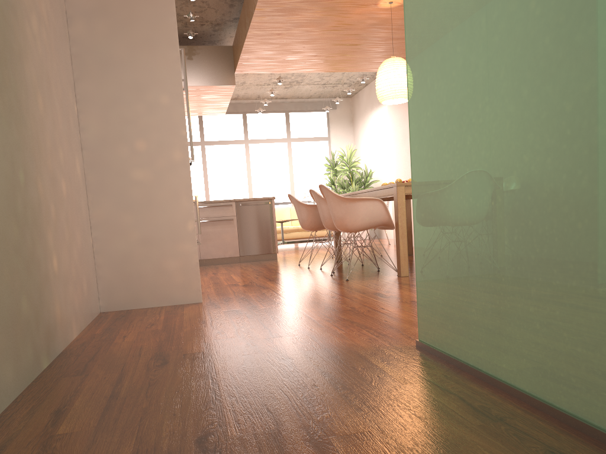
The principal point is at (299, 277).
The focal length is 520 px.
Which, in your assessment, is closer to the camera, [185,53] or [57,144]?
[57,144]

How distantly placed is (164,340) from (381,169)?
932 centimetres

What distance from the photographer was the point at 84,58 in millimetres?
3547

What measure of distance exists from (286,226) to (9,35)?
28.5ft

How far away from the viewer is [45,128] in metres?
2.67

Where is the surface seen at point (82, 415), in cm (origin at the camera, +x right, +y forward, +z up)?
(-68, 164, -44)

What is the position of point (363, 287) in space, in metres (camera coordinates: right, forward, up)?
(0.51, 4.10, -0.07)

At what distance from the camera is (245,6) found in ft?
20.3

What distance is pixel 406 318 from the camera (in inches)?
110

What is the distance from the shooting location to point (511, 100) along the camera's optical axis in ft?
4.76

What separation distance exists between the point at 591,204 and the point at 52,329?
2.24 m

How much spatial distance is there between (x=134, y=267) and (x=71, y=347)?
1176 mm

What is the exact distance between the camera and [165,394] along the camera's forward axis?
70.7 inches

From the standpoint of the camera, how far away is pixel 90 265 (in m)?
3.51

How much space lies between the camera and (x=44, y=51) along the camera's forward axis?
2796mm

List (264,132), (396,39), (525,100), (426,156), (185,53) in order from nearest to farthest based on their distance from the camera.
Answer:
(525,100) → (426,156) → (396,39) → (185,53) → (264,132)

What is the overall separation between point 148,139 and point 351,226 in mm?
1856

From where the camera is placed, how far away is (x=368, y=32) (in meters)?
6.47

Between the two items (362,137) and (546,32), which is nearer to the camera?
(546,32)

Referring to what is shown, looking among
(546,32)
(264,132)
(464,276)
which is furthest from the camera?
(264,132)

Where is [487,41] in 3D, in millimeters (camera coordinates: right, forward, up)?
(553, 1529, 692)

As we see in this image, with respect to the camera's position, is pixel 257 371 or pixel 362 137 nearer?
pixel 257 371

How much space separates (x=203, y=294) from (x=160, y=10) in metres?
2.12
